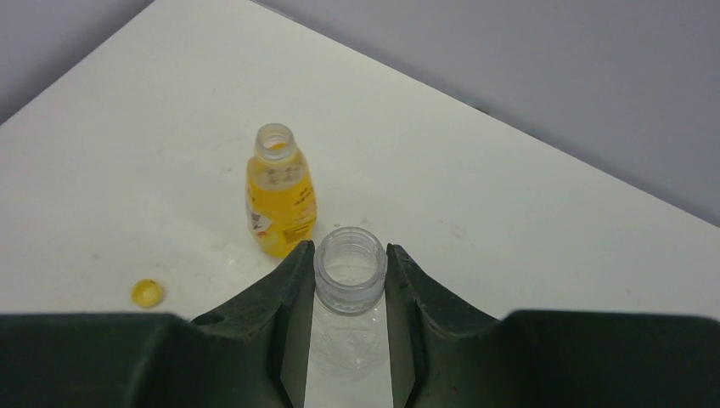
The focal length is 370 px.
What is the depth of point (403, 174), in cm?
51.5
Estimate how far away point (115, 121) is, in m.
0.498
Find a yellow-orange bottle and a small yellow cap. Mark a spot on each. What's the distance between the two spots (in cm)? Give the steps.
Yellow-orange bottle: at (278, 187), depth ≈ 29.7 cm
Small yellow cap: at (149, 292), depth ≈ 41.1 cm
Gap in the image plane ≈ 20.5 cm
Depth gap = 41.1 - 29.7 = 11.4 cm
Straight-line distance = √(gap in the image plane² + depth gap²) = √(20.5² + 11.4²) = 23.5 cm
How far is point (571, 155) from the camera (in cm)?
57.2
